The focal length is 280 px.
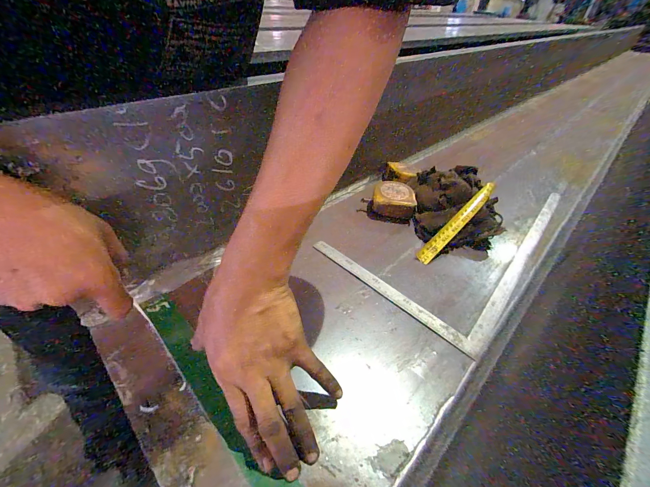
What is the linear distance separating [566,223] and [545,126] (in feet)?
0.90

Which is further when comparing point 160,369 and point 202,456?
point 160,369

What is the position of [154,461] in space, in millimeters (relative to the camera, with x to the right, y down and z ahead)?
(-144, 184, 240)

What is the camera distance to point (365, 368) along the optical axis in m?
0.33

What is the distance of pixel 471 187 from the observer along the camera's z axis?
501mm

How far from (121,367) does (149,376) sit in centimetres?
3.2

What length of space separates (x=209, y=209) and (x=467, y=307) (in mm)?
362

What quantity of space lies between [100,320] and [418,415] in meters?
0.36

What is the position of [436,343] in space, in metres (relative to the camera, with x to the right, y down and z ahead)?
(0.135, 0.121, 0.343)

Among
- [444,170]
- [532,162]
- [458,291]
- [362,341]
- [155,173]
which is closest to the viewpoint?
[155,173]

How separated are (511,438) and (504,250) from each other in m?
0.30

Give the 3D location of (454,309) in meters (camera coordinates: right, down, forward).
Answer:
(0.174, 0.089, 0.380)

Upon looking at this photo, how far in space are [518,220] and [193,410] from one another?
1.986ft

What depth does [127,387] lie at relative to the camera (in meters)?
0.28

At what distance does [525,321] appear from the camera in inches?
13.89

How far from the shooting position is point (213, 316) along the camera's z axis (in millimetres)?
241

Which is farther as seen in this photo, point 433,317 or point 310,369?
point 433,317

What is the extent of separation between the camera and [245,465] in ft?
0.79

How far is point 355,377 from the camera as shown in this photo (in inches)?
12.78

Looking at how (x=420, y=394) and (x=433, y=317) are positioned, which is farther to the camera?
(x=433, y=317)

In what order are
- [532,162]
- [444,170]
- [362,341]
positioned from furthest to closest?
[532,162], [444,170], [362,341]

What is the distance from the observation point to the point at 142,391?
0.915 feet

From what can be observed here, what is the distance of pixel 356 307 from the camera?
37.3 centimetres
